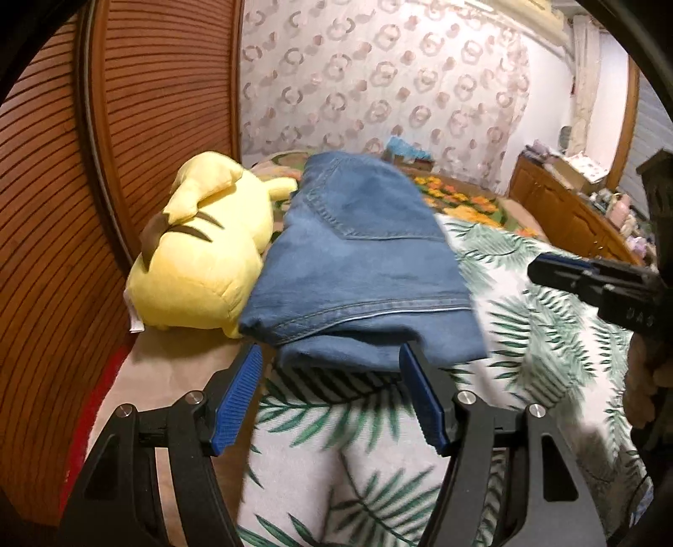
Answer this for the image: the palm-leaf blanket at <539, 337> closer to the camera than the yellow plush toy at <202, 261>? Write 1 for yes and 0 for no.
1

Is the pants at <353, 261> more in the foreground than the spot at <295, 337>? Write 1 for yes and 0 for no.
0

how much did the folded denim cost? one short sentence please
i can't tell what it cost from a photo.

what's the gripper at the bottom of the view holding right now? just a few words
nothing, its jaws are open

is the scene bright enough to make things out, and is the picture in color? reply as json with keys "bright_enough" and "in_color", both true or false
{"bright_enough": true, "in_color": true}

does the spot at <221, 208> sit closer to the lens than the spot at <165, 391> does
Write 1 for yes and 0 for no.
0

